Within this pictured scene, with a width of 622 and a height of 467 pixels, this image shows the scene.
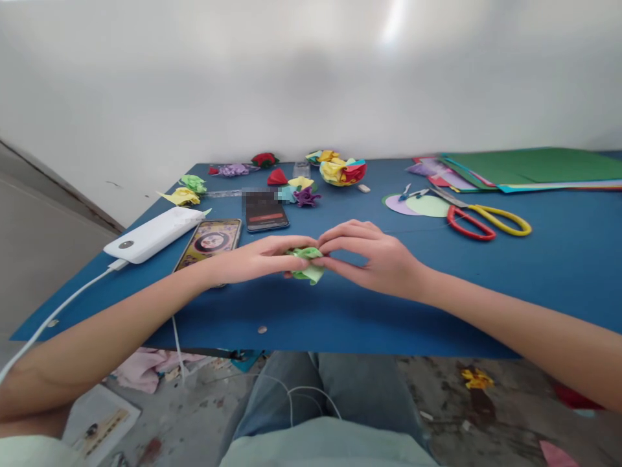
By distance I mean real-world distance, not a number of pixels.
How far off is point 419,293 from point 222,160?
69.0 cm

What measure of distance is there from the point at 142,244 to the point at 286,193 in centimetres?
26.8

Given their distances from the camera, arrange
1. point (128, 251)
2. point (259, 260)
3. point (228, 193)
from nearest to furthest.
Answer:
point (259, 260), point (128, 251), point (228, 193)

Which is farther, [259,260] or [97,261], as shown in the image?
[97,261]

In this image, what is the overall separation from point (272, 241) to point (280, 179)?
32.4 centimetres

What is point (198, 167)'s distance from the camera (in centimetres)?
58.3

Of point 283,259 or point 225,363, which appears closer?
point 283,259

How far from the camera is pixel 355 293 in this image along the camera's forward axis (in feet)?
0.746

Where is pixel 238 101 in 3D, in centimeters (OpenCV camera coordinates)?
(-21.5, -51.9, 59.3)

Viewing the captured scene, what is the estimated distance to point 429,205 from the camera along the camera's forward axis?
1.347 feet

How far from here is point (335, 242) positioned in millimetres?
206

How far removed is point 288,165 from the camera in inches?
23.83

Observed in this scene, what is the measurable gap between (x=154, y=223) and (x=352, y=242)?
330mm

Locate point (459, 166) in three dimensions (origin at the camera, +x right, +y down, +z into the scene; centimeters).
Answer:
(37.0, -22.4, 54.0)

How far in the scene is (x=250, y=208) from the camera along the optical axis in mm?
394

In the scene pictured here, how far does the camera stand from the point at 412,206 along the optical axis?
0.410 m

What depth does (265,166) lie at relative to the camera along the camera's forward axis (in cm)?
56.1

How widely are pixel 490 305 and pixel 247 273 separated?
8.56 inches

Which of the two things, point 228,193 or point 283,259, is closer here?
point 283,259

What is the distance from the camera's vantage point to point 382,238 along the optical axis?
19.5cm

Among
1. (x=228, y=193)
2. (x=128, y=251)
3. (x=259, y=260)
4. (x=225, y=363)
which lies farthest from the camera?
(x=225, y=363)

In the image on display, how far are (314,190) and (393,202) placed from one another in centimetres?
17.0

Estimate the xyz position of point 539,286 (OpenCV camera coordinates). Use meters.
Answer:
(0.273, 0.084, 0.265)
